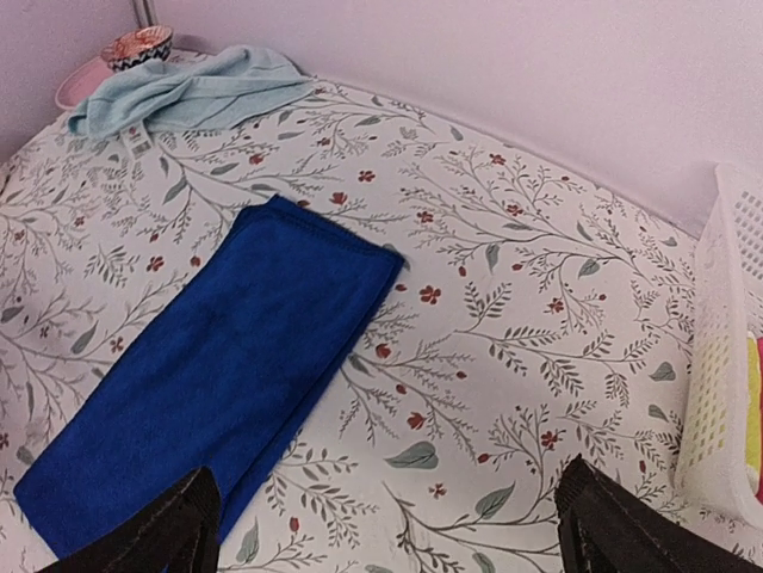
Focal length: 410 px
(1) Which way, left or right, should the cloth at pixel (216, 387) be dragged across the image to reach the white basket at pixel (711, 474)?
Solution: right
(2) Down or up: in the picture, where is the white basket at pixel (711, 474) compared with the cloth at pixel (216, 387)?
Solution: down
